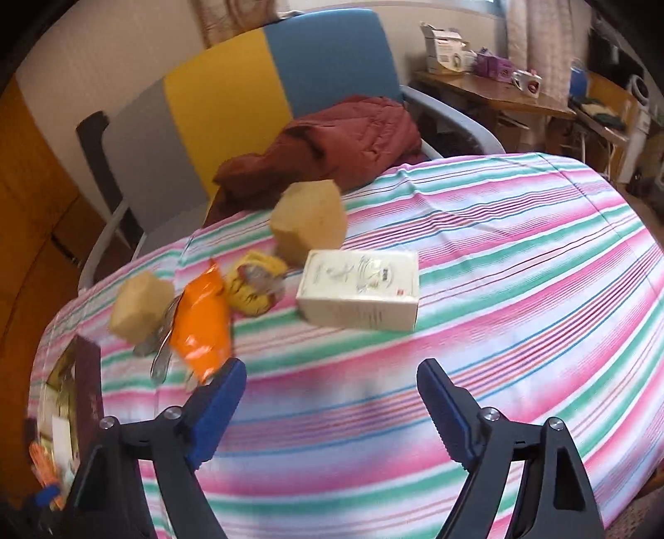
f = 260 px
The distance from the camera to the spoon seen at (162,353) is 254 millimetres.
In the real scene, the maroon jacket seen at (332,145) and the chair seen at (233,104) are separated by 627 millimetres, point to point.
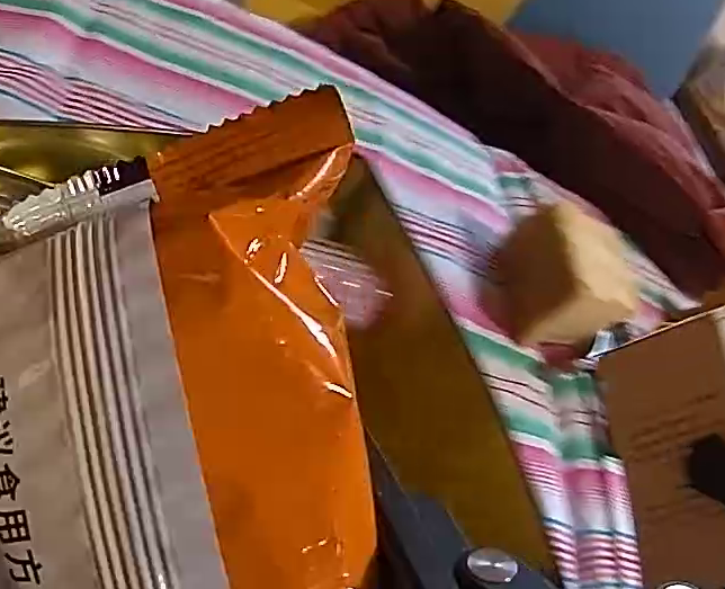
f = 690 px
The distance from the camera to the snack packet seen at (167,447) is 81 millimetres.
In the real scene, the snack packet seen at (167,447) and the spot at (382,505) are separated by 33 millimetres, point to point.
